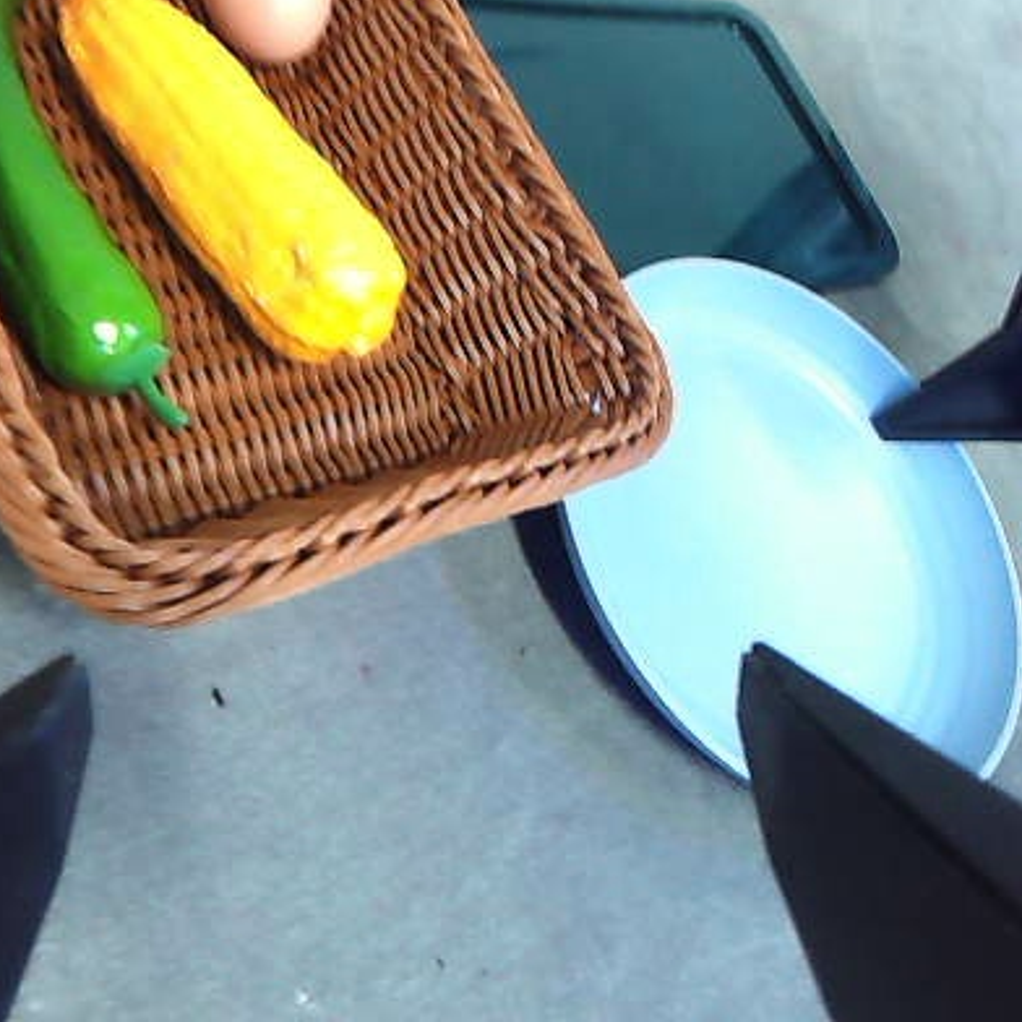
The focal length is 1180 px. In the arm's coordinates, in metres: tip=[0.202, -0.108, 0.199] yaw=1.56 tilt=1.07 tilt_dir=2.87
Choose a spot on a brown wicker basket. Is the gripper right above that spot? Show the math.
Brown wicker basket: pixel (517, 384)
Where the gripper would land: (72, 1007)
Offset right in the picture ~ 0.099 m
Offset up in the picture ~ 0.172 m
Picture right, in the arm's axes = (cos(yaw), sin(yaw)) = (cos(1.56), sin(1.56)) = (0.011, 1.000)
Picture up, in the arm's axes = (-sin(yaw), cos(yaw)) = (-1.000, 0.011)
Move = offset right * picture right + offset up * picture up = 0.099 * (0.011, 1.000) + 0.172 * (-1.000, 0.011) = (-0.171, 0.101) m
Goal = tip + move = (0.202, -0.108) + (-0.171, 0.101) = (0.031, -0.007) m
Length of the move = sqrt((-0.171)**2 + 0.101**2) = 0.199 m
Lined up (within 0.02 m)? 0.199 >= 0.02, so no
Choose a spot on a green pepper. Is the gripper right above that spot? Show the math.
Green pepper: pixel (82, 306)
Where the gripper would land: (72, 1007)
Offset right in the picture ~ -0.033 m
Offset up in the picture ~ 0.145 m
Picture right, in the arm's axes = (cos(yaw), sin(yaw)) = (cos(1.56), sin(1.56)) = (0.011, 1.000)
Picture up, in the arm's axes = (-sin(yaw), cos(yaw)) = (-1.000, 0.011)
Move = offset right * picture right + offset up * picture up = -0.033 * (0.011, 1.000) + 0.145 * (-1.000, 0.011) = (-0.145, -0.031) m
Goal = tip + move = (0.202, -0.108) + (-0.145, -0.031) = (0.057, -0.139) m
Length of the move = sqrt((-0.145)**2 + (-0.031)**2) = 0.148 m
Lined up (within 0.02 m)? 0.148 >= 0.02, so no
